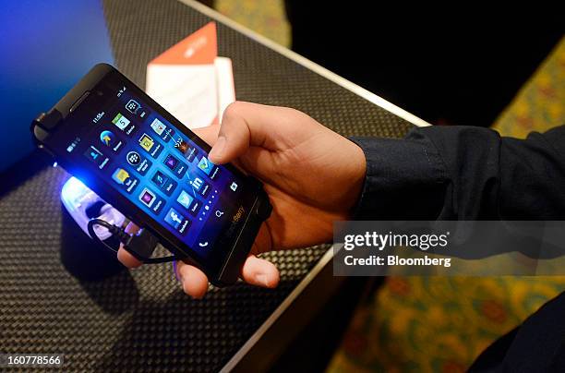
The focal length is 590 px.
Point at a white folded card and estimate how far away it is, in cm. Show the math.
Location: (193, 79)
Opposite edges: (191, 127), (196, 31)
Span in the image = √((196 - 191)² + (127 - 31)²) = 96 px
Actual span ≈ 6.8 cm
Depth = focal length × actual span / span in the image = 590 × 6.8 / 96 = 41.8 cm
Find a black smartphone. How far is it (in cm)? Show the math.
Location: (155, 173)
Opposite edges: (63, 97), (249, 248)
Span in the image = √((249 - 63)² + (248 - 97)²) = 240 px
Actual span ≈ 13.1 cm
Depth = focal length × actual span / span in the image = 590 × 13.1 / 240 = 32.2 cm
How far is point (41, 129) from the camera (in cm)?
29.1
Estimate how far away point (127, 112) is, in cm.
32.7
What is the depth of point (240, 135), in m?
0.350
